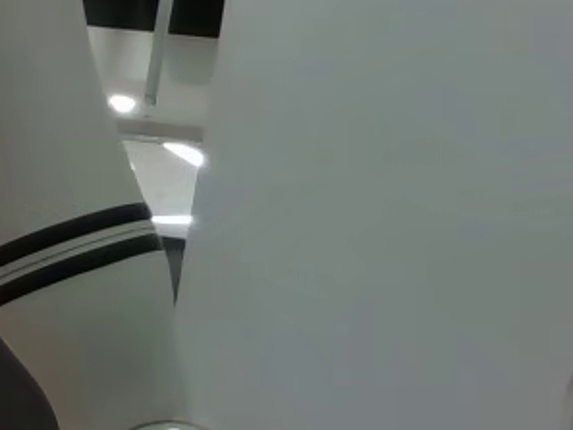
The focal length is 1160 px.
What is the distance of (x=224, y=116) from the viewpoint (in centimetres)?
81.0

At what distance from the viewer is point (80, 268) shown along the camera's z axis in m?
0.43

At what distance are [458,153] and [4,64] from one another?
40.7 centimetres

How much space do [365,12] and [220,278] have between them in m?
0.21

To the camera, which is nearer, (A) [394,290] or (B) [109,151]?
(B) [109,151]

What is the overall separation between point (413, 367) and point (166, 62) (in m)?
2.93

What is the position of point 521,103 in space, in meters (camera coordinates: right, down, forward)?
(0.157, -0.075, 0.772)

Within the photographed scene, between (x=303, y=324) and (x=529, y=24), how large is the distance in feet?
0.83

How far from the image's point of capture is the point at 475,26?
0.79 meters

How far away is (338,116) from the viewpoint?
79.4 centimetres

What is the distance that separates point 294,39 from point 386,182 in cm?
12.1

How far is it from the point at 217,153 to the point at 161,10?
8.243 ft

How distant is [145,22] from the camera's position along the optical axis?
3.81m

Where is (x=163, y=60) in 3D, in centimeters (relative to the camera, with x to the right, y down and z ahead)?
(-35.5, -44.6, 340.8)

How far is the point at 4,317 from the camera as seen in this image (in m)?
0.44

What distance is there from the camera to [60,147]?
17.23 inches

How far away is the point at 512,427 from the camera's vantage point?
735 mm

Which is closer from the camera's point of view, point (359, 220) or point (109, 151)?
point (109, 151)

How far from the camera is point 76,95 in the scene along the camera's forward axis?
1.454 ft

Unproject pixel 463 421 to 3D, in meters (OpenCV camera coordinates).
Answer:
(0.114, 0.132, 0.741)
